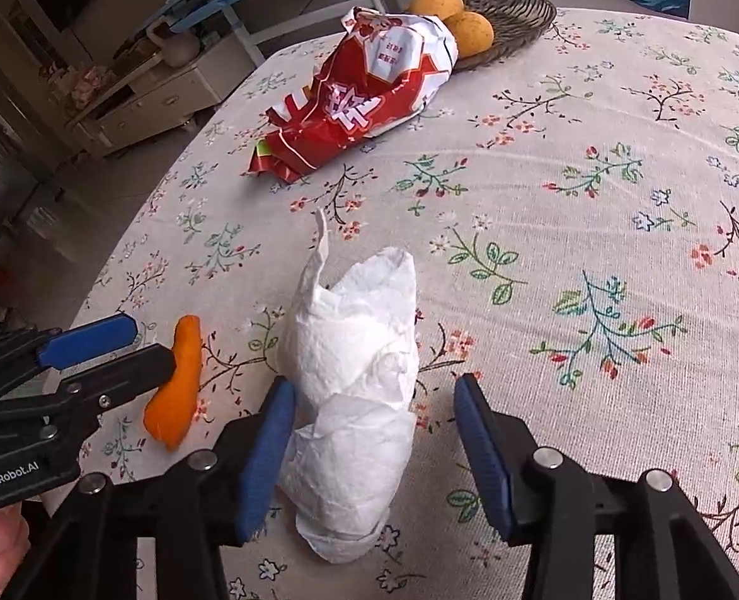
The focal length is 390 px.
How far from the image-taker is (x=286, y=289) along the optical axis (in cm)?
17.9

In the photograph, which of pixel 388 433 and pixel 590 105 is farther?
pixel 590 105

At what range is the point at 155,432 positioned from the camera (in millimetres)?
145

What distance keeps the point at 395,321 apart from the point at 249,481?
7.2 centimetres

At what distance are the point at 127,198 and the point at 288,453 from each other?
190.4 centimetres

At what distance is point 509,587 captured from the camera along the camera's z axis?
0.085m

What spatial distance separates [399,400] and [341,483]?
1.22 inches

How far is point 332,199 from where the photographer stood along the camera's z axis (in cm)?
20.0

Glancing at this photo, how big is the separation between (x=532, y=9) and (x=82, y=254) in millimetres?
2063

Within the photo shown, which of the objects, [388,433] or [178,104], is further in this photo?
[178,104]

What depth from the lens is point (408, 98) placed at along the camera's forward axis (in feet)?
0.615

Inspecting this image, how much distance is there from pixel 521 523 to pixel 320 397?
70 millimetres

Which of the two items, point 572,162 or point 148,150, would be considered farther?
point 148,150

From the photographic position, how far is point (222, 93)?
132.7 centimetres

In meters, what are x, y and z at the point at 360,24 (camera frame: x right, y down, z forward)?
(-0.006, -0.165, 0.191)

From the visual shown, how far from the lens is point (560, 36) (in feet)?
0.693

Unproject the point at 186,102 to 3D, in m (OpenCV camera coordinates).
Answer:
(-0.794, -0.845, 1.377)

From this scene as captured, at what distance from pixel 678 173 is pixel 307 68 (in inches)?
12.52

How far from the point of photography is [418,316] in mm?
146

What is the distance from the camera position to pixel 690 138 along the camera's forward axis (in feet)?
0.432

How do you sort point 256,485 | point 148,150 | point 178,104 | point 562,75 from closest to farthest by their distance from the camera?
point 256,485
point 562,75
point 178,104
point 148,150

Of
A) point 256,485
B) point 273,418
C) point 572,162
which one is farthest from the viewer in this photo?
point 572,162

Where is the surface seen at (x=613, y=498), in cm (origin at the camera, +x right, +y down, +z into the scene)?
(5.3, 4.4, 6.5)
